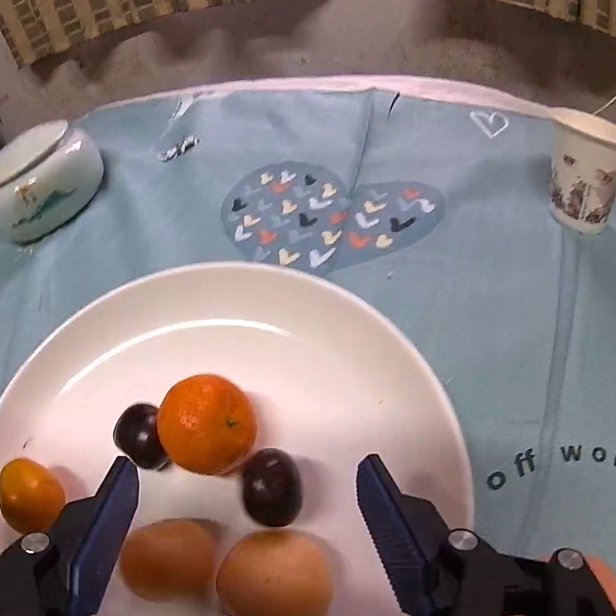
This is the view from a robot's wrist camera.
Would it be wrong to say the dark plum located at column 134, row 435 is in the left half of the picture?
[A] yes
[B] no
B

With x increasing rightward, is the step dx from the image centre to the orange located at column 207, row 418 positive?
[A] yes
[B] no
B

